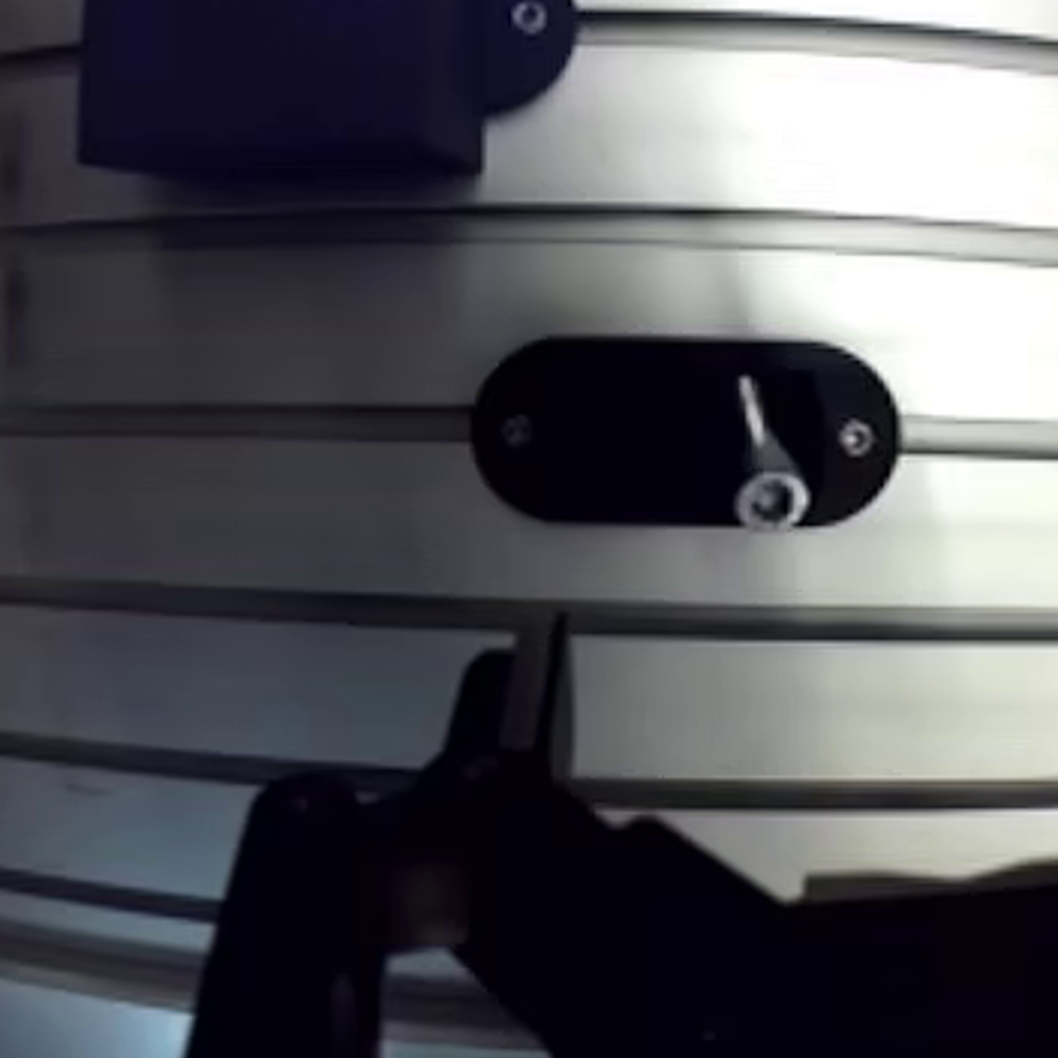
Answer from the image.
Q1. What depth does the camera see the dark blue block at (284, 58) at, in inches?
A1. 7.9

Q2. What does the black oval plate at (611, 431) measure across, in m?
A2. 0.045

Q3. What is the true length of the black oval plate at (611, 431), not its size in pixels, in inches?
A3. 4.1

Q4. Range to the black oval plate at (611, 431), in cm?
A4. 27.3

